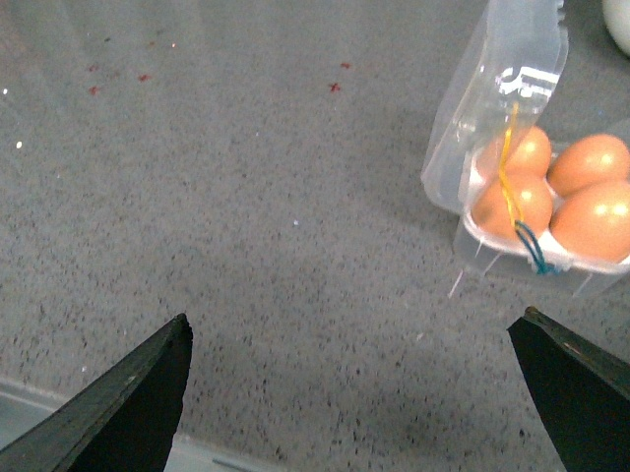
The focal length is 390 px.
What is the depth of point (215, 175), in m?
0.310
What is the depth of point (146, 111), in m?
0.371
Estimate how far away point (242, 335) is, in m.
0.223
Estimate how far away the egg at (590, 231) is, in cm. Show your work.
True size: about 4.0 cm
Edges: (590, 187), (590, 257)
Size in the image = 257 - 187 = 70 px
Depth = focal length * true size / size in the image = 390 * 4.0 / 70 = 22.3 cm
